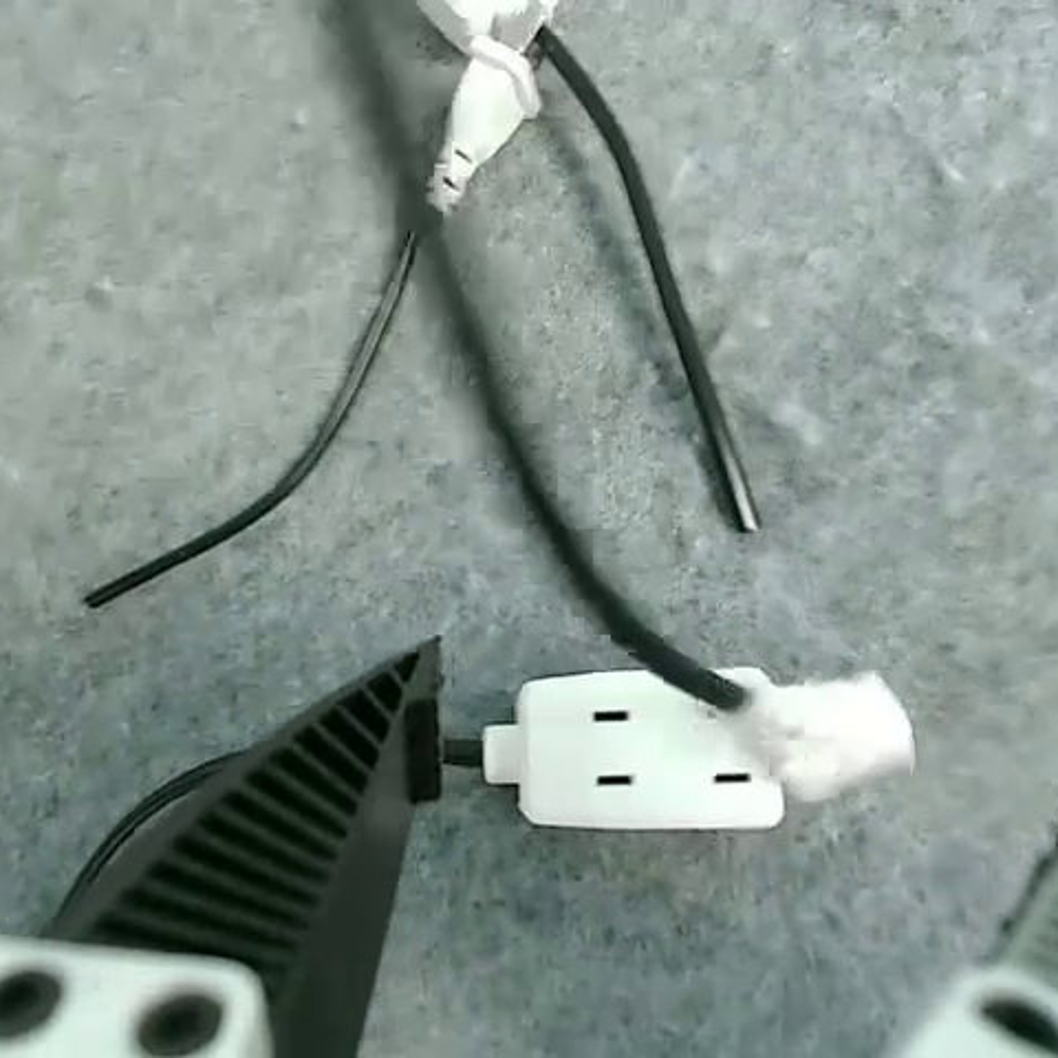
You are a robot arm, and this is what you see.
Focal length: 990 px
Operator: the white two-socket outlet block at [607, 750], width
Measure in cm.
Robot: 2.9 centimetres
